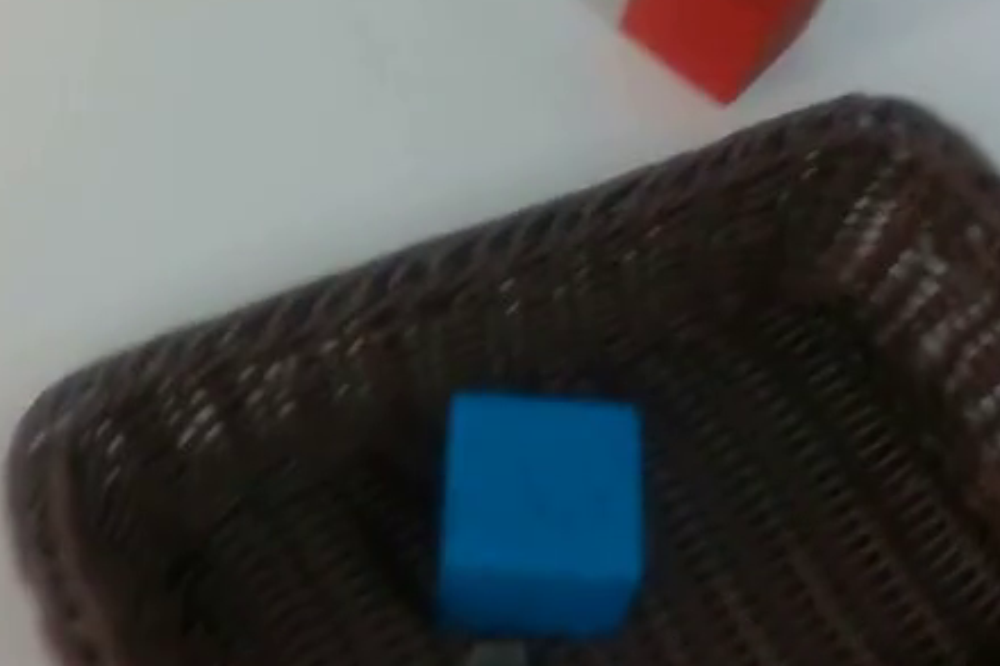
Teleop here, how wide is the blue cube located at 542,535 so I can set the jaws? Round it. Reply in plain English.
5 cm or so.
